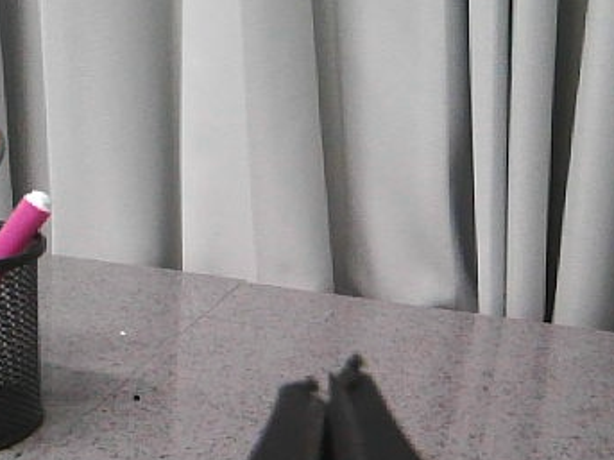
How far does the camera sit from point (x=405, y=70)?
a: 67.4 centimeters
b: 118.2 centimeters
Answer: a
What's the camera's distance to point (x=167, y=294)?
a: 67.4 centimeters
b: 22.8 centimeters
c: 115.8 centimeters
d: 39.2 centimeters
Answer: a
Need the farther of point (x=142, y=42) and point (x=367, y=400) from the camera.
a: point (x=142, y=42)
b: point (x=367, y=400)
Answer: a
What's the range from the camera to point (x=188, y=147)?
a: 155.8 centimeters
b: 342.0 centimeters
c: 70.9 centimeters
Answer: c
